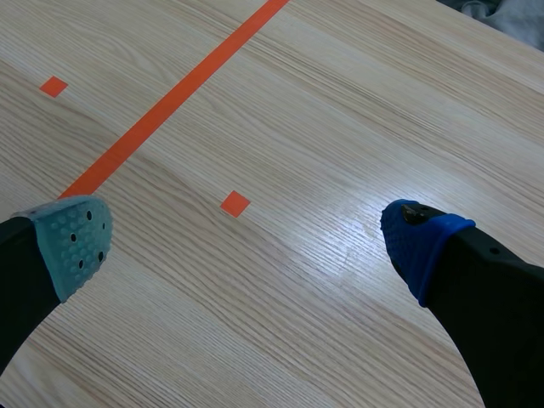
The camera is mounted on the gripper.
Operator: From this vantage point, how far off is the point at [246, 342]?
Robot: The camera is 9.9 inches from the point at [246, 342].
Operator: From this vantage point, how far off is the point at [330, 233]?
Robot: The camera is 11.6 inches from the point at [330, 233].
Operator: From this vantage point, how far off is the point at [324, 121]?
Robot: The camera is 13.4 inches from the point at [324, 121].
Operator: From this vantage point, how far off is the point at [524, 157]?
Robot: The camera is 13.7 inches from the point at [524, 157].
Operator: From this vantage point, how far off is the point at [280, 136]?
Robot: The camera is 12.9 inches from the point at [280, 136].
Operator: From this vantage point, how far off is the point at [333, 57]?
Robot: The camera is 14.8 inches from the point at [333, 57].
